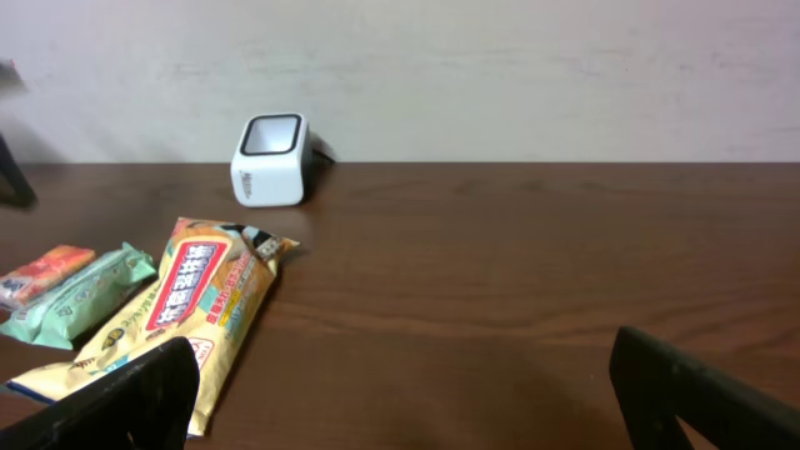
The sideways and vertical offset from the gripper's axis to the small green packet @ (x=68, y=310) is 26.2 centimetres left and 12.5 centimetres down.
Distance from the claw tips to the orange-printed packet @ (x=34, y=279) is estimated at 42.2 centimetres.
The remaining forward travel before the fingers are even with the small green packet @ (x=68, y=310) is 18.8 centimetres.
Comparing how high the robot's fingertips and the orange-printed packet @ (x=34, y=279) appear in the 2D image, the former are lower.
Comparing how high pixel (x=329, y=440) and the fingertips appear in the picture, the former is lower.
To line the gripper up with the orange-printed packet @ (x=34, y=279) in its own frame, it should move 32.8 centimetres left and 12.5 centimetres down.
